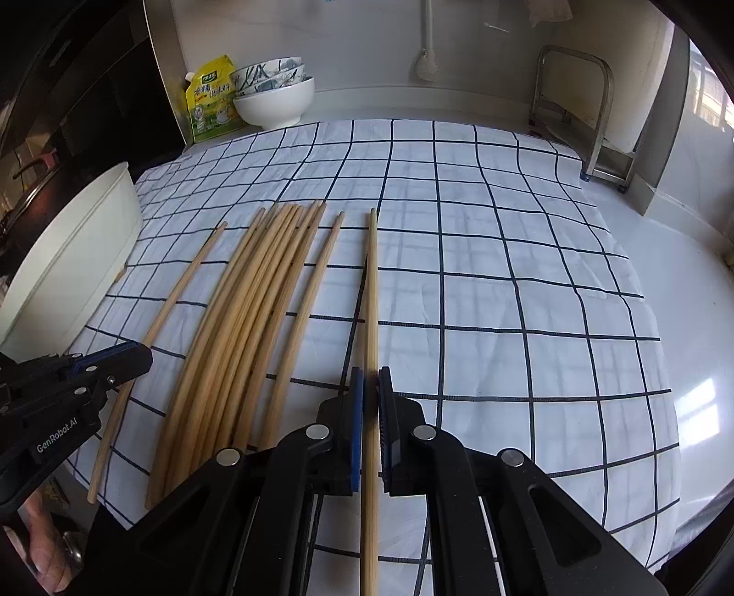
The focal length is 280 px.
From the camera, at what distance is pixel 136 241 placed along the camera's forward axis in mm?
235

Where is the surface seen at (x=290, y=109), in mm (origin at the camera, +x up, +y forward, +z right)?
(310, 336, -120)

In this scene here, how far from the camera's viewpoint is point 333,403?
91 millimetres

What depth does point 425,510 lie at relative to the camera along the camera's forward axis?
95 mm

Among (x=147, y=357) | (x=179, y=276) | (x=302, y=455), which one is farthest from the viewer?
(x=179, y=276)

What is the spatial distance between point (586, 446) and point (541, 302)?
3.54 inches

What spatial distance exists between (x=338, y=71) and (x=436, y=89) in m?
0.174

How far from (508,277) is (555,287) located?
0.035 meters

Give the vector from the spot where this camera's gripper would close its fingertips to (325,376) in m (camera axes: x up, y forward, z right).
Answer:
(0.005, 0.007, -0.023)

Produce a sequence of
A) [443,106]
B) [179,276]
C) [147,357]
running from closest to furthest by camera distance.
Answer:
[147,357], [179,276], [443,106]

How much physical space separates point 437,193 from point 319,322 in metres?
0.151

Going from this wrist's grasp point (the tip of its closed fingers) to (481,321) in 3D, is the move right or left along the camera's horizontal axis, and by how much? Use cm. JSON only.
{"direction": "right", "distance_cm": 6.1}

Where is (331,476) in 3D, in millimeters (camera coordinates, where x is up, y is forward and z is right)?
(-41, 61, -9)

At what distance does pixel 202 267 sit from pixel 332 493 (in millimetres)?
193

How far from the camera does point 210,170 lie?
0.987ft

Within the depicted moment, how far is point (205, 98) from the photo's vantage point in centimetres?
37.0

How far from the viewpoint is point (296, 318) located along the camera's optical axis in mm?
152

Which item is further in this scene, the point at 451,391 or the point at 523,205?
the point at 523,205

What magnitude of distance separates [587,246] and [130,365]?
332 millimetres

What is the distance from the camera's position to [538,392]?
11.9 cm

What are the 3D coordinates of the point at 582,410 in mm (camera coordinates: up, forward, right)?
(-51, 110, 112)

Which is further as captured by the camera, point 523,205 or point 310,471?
point 523,205

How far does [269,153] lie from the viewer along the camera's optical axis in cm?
29.4

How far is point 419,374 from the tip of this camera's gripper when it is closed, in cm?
2.5

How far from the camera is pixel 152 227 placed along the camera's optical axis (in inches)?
9.63

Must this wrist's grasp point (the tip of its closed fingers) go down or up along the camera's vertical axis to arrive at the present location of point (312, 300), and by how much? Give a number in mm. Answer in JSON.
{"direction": "up", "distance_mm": 44}

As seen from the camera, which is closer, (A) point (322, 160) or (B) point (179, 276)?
(B) point (179, 276)
